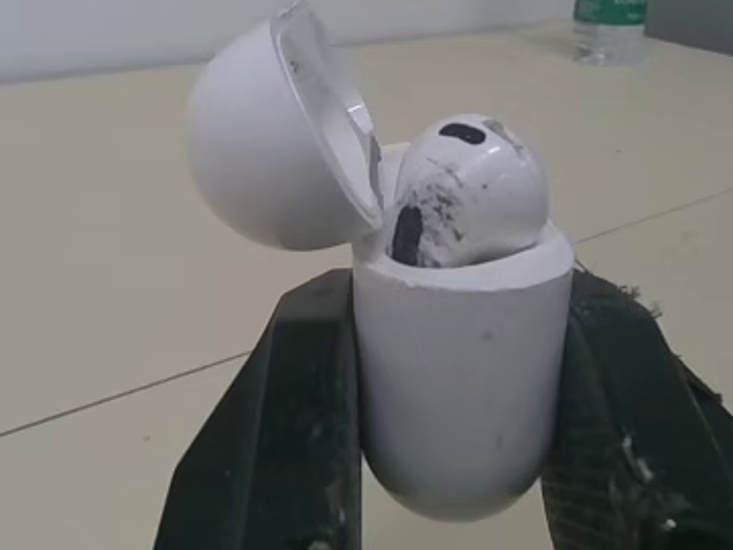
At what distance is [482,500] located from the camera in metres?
0.078

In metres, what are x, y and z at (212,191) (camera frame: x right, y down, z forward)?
(-0.014, -0.008, 0.074)

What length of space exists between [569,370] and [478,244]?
0.62 inches

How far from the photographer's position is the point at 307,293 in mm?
82

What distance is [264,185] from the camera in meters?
0.070

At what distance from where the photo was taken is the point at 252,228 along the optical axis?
75mm

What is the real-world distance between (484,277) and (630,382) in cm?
1.5

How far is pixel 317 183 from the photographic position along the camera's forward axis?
70mm

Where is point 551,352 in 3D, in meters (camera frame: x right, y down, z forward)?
(0.017, 0.007, 0.075)

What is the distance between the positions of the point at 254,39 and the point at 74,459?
18.7 centimetres

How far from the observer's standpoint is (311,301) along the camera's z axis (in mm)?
80

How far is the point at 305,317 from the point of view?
7.7 centimetres

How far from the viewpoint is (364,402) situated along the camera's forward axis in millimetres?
79

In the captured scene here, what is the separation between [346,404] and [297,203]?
0.018m

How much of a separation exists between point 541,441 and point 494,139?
0.030 meters

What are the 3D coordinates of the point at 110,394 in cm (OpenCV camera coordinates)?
(-8.1, 3.8, 25.5)

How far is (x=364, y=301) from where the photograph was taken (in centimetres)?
7.5
